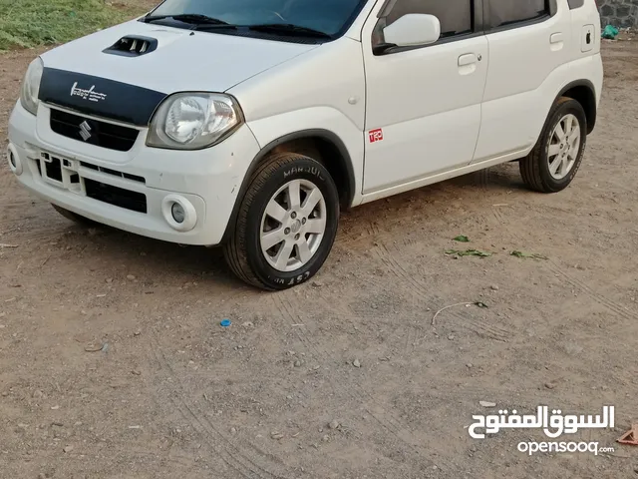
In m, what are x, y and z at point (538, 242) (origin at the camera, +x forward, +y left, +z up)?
(6.09, -1.46, -0.02)

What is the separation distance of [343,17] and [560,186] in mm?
2674

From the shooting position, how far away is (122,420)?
3.87m

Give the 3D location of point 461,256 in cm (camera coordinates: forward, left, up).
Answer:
(578, -90, -11)

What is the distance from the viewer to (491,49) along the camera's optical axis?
19.7 feet

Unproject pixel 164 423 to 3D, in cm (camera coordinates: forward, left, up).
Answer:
(387, 65, -78)

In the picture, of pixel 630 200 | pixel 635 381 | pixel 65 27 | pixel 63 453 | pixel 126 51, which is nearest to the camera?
pixel 63 453

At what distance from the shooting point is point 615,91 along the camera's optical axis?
1111 centimetres

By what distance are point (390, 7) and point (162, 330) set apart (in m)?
2.32

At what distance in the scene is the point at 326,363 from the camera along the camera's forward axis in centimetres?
441

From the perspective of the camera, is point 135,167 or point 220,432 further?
point 135,167

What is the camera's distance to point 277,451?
12.2 ft

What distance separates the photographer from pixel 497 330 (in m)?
4.80

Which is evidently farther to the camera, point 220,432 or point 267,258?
point 267,258

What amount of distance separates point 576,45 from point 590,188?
1.17 m

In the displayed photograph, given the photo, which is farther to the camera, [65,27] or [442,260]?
[65,27]

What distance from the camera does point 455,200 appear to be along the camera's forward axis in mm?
6875

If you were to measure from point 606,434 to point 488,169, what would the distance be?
13.4 feet

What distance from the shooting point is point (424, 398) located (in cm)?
414

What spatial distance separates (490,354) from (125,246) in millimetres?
2408

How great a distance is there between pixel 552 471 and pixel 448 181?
392cm

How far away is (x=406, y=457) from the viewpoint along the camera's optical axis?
3.70 meters

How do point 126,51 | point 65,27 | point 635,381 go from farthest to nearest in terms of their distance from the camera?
point 65,27
point 126,51
point 635,381
